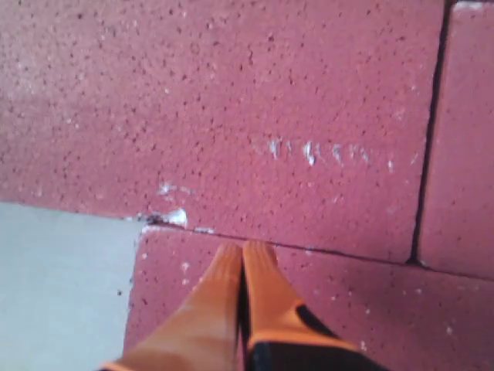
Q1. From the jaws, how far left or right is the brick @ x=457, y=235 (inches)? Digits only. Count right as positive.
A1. +3.6

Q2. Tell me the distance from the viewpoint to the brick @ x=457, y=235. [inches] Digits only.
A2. 6.5

